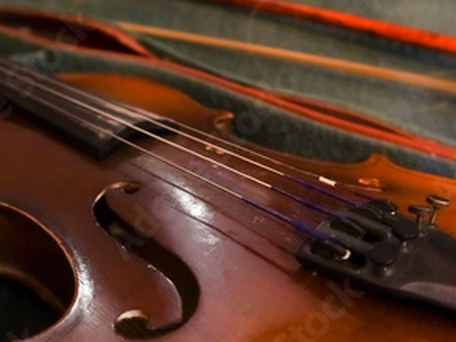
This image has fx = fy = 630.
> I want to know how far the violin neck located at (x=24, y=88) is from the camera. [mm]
about 444 mm
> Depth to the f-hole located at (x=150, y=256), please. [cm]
about 31.2 cm
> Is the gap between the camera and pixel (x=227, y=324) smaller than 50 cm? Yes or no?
yes
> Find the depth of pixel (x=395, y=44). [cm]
about 51.3 cm
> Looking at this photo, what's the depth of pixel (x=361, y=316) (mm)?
about 266 mm
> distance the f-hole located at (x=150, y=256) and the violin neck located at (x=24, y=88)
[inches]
about 7.7 in
